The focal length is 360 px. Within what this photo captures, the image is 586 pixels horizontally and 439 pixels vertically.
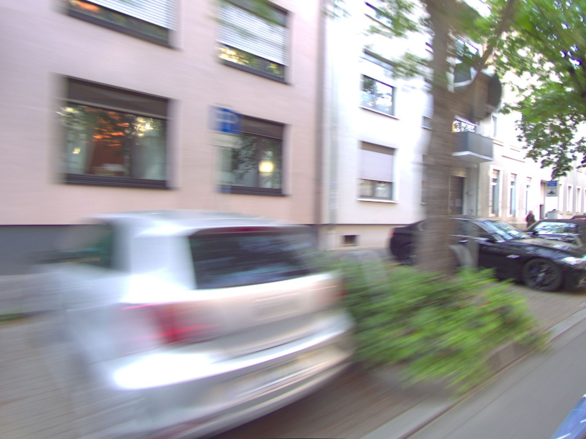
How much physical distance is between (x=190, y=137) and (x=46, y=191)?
298 centimetres

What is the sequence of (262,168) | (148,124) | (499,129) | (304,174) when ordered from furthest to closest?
(499,129) > (304,174) > (262,168) > (148,124)

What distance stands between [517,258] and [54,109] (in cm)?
945

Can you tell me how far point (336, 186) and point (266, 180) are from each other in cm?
222

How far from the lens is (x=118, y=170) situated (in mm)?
8348

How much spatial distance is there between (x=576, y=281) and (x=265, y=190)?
23.4ft

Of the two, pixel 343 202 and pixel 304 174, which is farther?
pixel 343 202

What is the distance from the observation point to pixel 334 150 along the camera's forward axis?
11.1 m

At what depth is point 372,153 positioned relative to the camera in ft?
41.1

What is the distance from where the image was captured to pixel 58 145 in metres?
6.91

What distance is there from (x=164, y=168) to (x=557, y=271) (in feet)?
27.8

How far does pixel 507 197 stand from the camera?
775 inches

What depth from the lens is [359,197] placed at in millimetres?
11929

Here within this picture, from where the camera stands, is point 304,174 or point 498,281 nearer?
point 498,281

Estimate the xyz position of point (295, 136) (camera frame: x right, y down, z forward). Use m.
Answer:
(0.06, -2.25, 10.22)

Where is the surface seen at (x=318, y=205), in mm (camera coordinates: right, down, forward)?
(756, -394, 10683)

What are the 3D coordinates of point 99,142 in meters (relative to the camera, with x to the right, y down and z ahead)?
(-6.46, -2.47, 12.33)

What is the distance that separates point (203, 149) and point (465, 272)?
692cm

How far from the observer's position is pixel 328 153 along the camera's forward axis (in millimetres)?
11028

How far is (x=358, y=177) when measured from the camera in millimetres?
11895

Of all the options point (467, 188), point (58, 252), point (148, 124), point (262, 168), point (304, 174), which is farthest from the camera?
point (467, 188)

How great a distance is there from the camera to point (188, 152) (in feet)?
27.3

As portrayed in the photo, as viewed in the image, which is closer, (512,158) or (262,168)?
(262,168)
